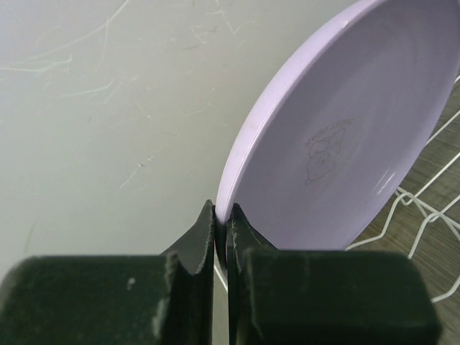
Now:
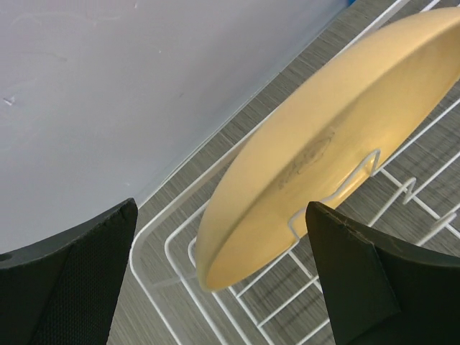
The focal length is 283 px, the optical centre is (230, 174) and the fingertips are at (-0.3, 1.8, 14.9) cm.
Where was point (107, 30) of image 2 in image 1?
[195, 118]
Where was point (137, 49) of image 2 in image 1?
[212, 126]
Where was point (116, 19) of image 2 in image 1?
[199, 112]
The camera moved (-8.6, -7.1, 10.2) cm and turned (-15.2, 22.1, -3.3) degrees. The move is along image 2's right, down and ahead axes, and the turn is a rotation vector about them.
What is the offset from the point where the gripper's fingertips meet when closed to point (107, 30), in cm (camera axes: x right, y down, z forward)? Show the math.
Same point in image 1: (195, 118)
Lens distortion: small
Corrected for the turn = (195, 118) rotated by (15.2, -22.1, 3.3) degrees = (68, 11)
Parallax in x = 68 − 107 = -39 px
Pixels from centre = 68 − 230 = -162 px
Depth = (focal length × move right − pixels from centre × move ahead) / parallax = (283 × (-8.6) − (-162) × 10.2) / (-39) = (-2433.8 − (-1652.4)) / (-39) = -781.4 / (-39) = 20.0 cm
Right of the camera ≈ -8.8 cm
Down from the camera ≈ -10.3 cm
From the fingertips = (right, down, depth) − fingertips = (-8.8, -10.3, 20.0) − (-0.3, 1.8, 14.9) = (-8.5, -12.1, 5.1) cm
Between the fingers? no
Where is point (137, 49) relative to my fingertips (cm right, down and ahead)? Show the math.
Same point in image 1: (212, 126)
Lens distortion: small
Corrected for the turn = (212, 126) rotated by (15.2, -22.1, 3.3) degrees = (91, 27)
Parallax in x = 91 − 137 = -46 px
Pixels from centre = 91 − 230 = -139 px
Depth = (focal length × move right − pixels from centre × move ahead) / parallax = (283 × (-8.6) − (-139) × 10.2) / (-46) = (-2433.8 − (-1417.8)) / (-46) = -1016 / (-46) = 22.1 cm
Right of the camera = (x − centre x) × depth / focal length = (137 − 230) × 22.1 / 283 = -7.3 cm
Down from the camera = (y − centre y) × depth / focal length = (49 − 174) × 22.1 / 283 = -9.8 cm
From the fingertips = (right, down, depth) − fingertips = (-7.3, -9.8, 22.1) − (-0.3, 1.8, 14.9) = (-7.0, -11.6, 7.2) cm
Between the fingers? no
